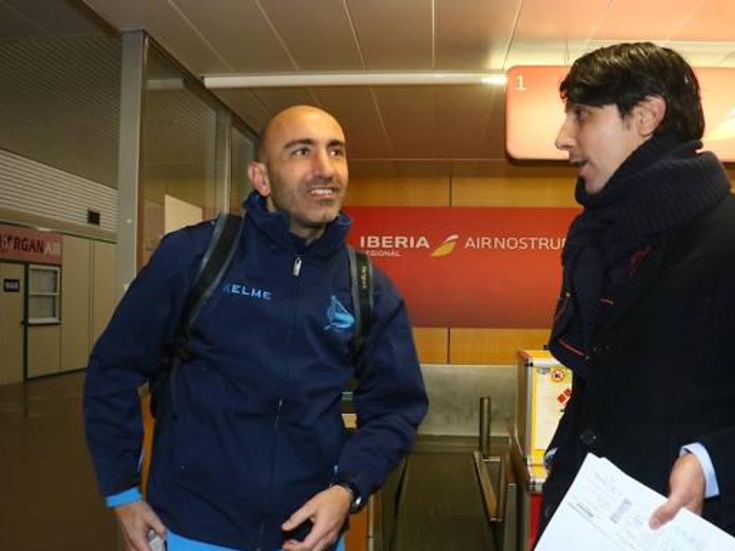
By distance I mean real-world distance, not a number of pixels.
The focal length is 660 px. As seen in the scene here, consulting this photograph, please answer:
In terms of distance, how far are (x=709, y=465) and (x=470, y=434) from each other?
622cm

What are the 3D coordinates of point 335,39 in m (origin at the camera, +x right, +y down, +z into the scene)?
(-0.20, -1.49, 4.14)

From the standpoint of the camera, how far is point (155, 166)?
17.8 feet

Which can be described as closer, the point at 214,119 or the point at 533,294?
the point at 214,119

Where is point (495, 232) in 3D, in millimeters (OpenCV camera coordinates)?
(1483, -500, 7642)

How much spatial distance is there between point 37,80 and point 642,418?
6.33 meters

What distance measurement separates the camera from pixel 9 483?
538cm

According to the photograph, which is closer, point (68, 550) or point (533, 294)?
point (68, 550)

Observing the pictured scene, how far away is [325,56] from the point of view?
4.44m

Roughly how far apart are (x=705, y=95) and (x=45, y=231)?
10414 mm

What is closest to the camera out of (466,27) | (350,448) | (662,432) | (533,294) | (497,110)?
(662,432)

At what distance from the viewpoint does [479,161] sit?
7367 millimetres

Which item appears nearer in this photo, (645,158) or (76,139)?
(645,158)

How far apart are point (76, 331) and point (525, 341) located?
27.6ft

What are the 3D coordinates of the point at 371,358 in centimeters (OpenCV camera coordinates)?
(1, 19, 154)

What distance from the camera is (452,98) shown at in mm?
5314

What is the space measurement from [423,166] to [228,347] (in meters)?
6.53

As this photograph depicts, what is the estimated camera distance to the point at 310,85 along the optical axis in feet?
16.0

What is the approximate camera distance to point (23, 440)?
6.86 m

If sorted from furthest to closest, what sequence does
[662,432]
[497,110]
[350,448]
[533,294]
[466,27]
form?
[533,294]
[497,110]
[466,27]
[350,448]
[662,432]

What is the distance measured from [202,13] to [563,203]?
5.05 m

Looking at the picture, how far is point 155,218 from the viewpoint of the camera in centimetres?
468

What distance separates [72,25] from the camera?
13.5 ft
